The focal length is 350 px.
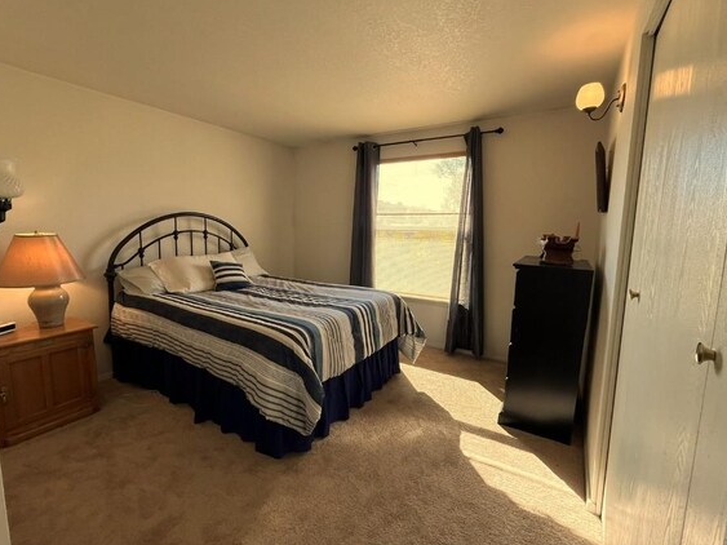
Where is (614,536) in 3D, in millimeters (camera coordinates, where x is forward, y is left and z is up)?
(1289, -900, -949)

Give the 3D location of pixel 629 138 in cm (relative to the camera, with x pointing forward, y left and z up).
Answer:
(146, -110, 55)

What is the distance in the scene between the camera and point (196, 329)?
2.30 m

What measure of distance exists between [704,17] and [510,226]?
2.66 m

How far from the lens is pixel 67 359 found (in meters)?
2.25

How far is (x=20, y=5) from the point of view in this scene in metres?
1.65

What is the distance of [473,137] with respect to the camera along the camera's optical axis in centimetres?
331

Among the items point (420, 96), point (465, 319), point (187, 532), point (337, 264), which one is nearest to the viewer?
point (187, 532)

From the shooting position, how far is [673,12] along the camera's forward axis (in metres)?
1.07

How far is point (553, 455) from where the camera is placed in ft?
6.75

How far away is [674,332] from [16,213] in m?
3.51

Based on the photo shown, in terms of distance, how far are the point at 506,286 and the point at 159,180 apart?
3.43m

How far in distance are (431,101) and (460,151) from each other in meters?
0.74

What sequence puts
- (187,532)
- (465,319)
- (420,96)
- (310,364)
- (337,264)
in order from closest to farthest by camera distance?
(187,532) < (310,364) < (420,96) < (465,319) < (337,264)

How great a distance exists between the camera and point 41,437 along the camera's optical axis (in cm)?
208

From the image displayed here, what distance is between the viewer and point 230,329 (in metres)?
2.13

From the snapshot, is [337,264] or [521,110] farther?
[337,264]

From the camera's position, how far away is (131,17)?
1744 millimetres

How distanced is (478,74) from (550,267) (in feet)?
4.63

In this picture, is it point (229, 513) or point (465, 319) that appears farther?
point (465, 319)

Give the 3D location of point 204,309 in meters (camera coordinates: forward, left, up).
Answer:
(2.40, 1.10, -0.25)

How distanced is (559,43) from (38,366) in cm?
365

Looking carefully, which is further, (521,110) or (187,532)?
(521,110)
